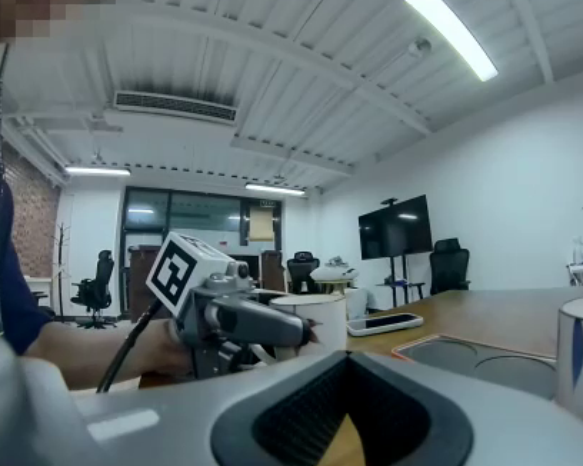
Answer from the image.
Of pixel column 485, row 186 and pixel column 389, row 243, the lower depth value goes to pixel column 485, row 186.
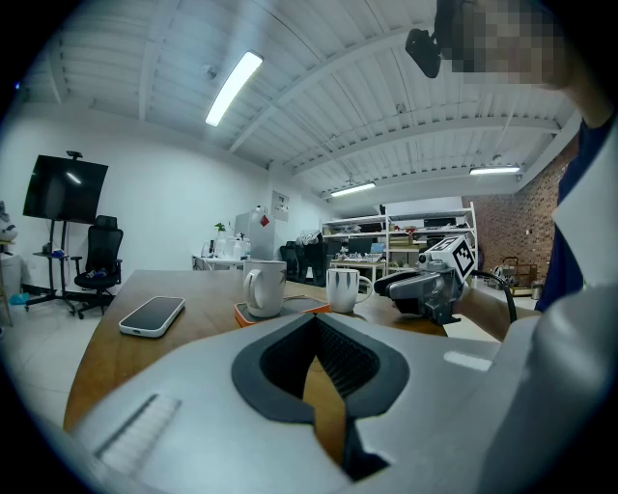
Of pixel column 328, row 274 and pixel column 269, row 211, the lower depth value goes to pixel column 328, row 274.
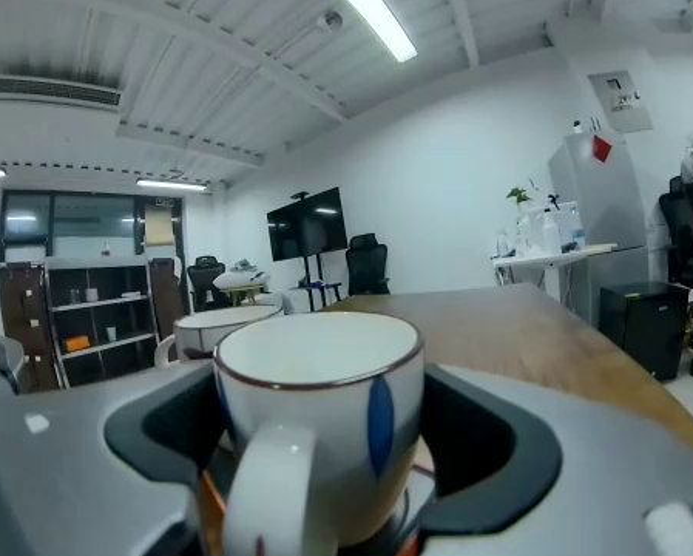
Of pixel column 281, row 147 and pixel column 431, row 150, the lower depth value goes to pixel column 431, row 150.
